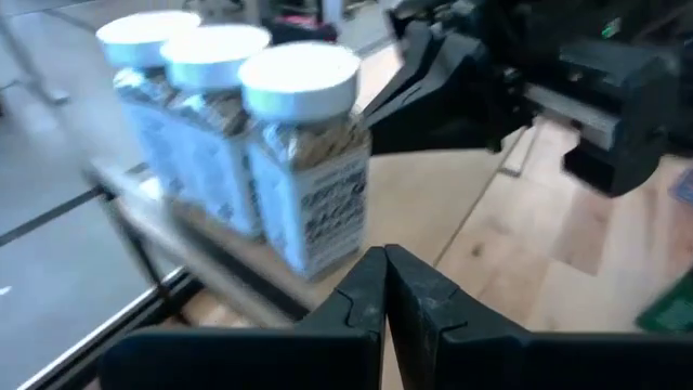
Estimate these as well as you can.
Nearer to camera: point (244, 30), or point (416, 314)?

point (416, 314)

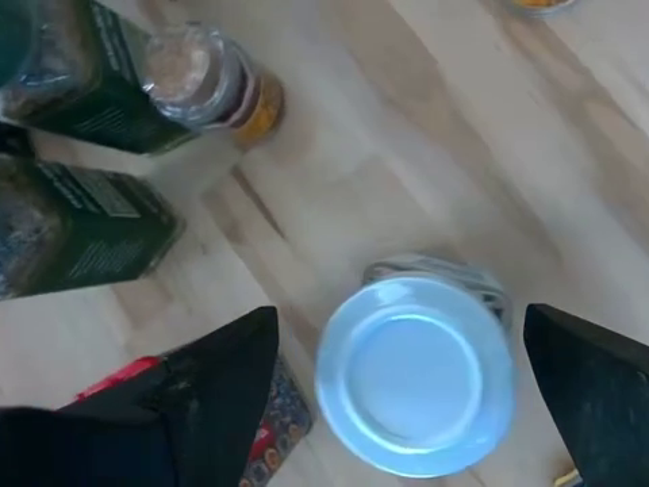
Nearer to camera: point (641, 445), or point (461, 223)?

point (641, 445)

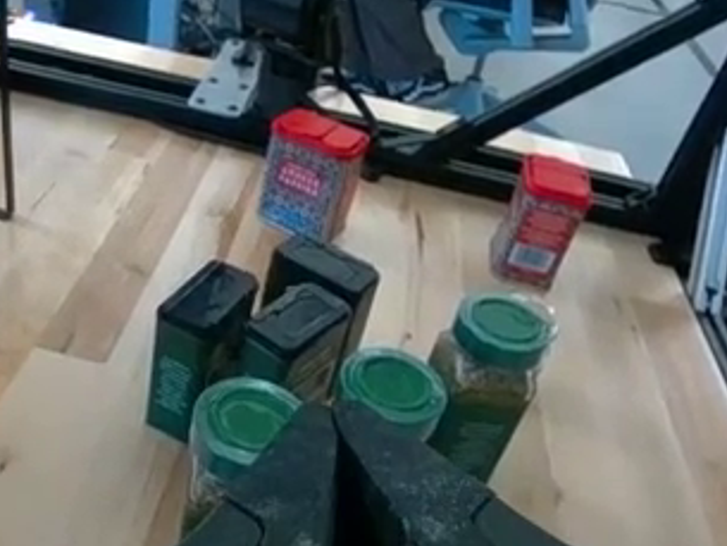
Nearer to camera: point (249, 163), or point (148, 10)?

point (249, 163)

